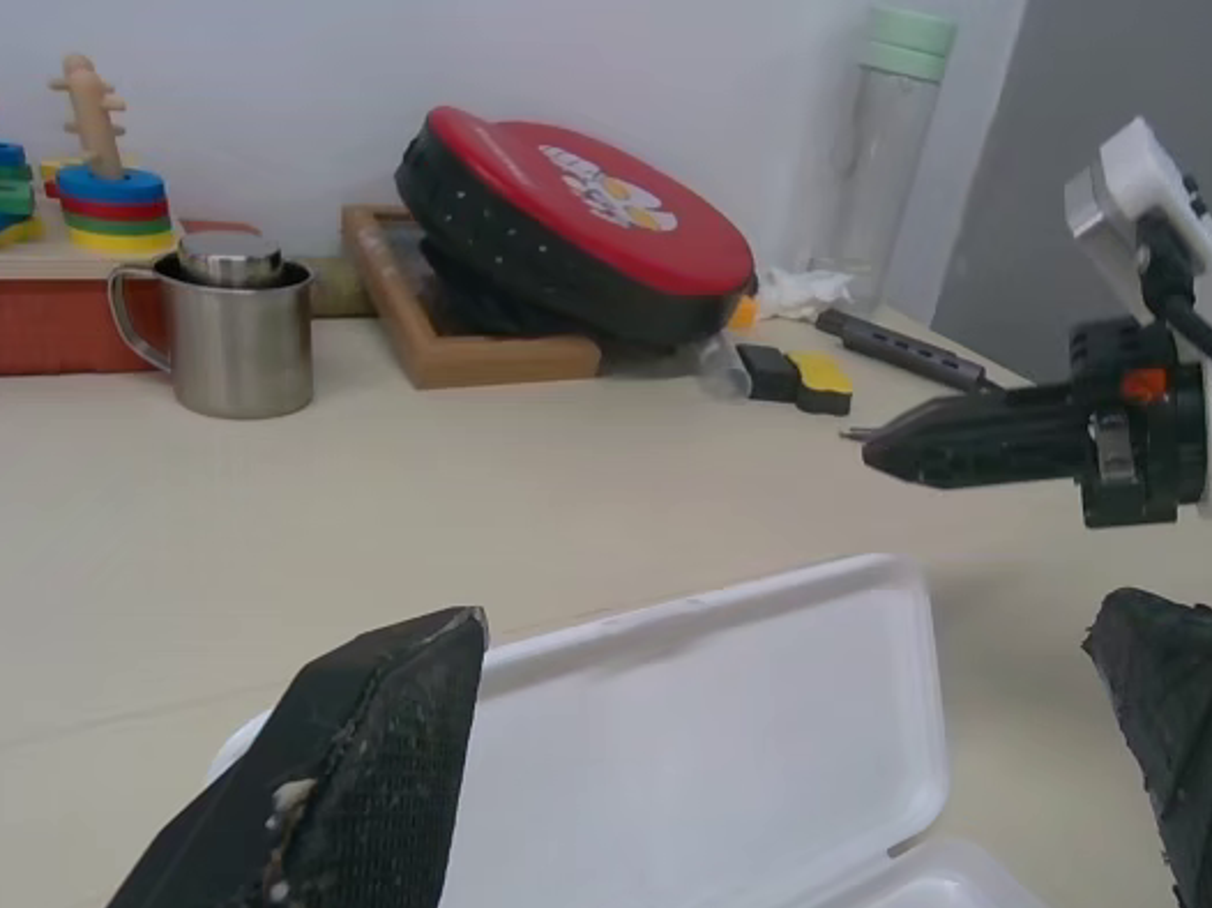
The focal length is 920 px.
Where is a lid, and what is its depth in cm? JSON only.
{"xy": [572, 183], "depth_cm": 57.1}
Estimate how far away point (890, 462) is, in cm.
31.4
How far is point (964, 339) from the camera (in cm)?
97.4
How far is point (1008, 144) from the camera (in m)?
0.88
